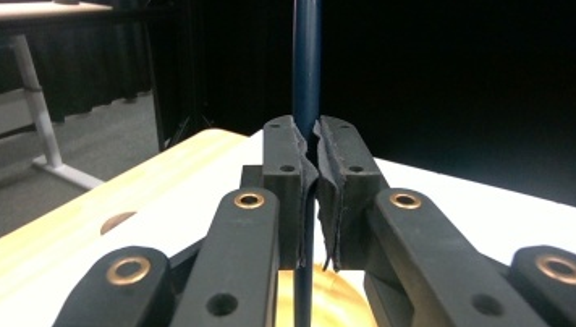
- What's the depth of the spot at (12, 47) in this frame, in meters?
= 1.3
- I need to know which is nearer the camera, the spot at (118, 143) or the spot at (227, 243).
= spot at (227, 243)
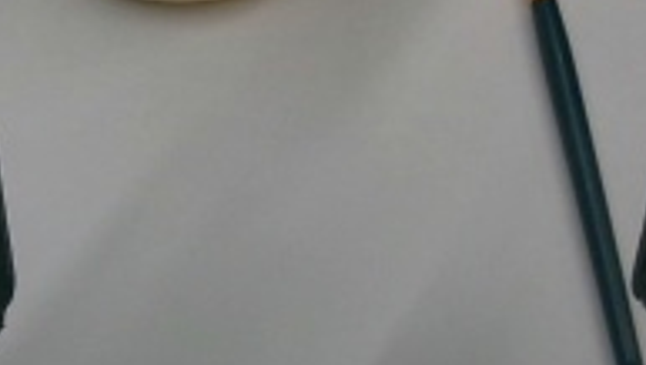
- What's the depth of the spot at (11, 215) in this frame, in meters?
= 0.2
